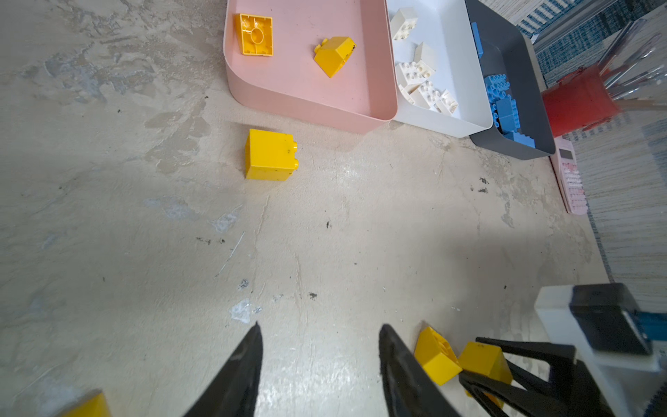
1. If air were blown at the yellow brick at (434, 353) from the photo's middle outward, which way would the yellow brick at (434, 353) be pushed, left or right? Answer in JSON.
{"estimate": "right"}
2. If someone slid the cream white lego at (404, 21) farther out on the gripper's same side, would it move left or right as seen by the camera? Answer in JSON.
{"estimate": "right"}
